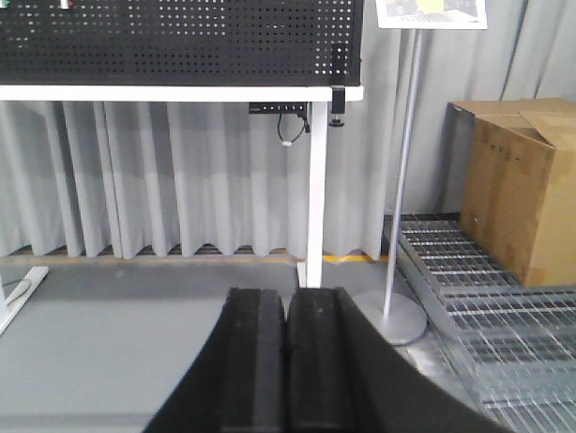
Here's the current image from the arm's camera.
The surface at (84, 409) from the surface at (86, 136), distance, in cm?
Close to 97.1 centimetres.
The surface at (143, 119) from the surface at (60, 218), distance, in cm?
Close to 59.1 centimetres.
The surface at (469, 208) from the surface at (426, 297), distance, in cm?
Close to 42.2 centimetres.
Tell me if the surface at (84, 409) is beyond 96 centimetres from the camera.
yes
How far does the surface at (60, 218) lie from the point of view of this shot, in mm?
1941 millimetres from the camera.
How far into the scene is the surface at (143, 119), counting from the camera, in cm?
I'd estimate 171.8 centimetres.
